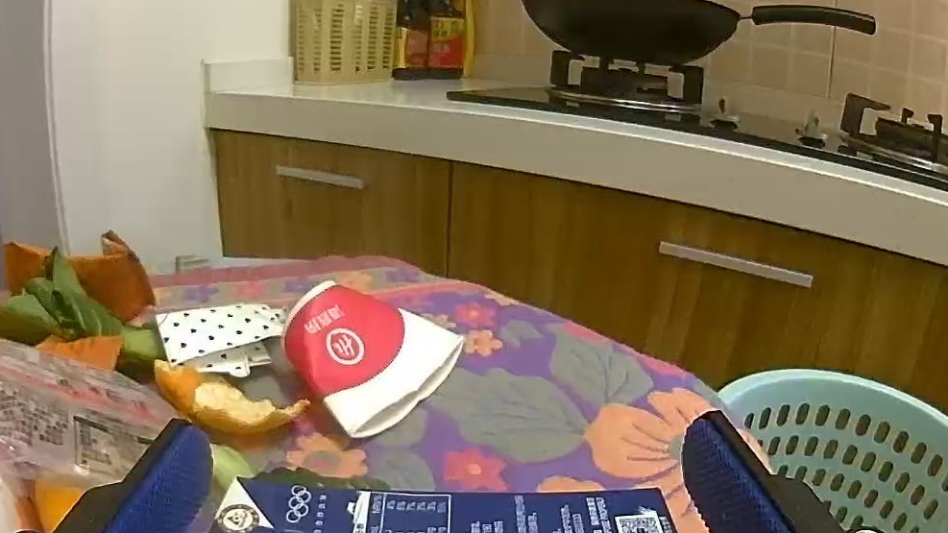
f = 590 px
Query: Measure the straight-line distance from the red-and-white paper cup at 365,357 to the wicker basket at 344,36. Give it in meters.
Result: Around 0.698 meters, point to point.
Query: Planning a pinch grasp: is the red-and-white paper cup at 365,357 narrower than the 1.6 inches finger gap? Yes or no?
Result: no
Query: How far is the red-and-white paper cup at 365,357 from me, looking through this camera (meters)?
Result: Roughly 0.295 meters from the viewpoint.
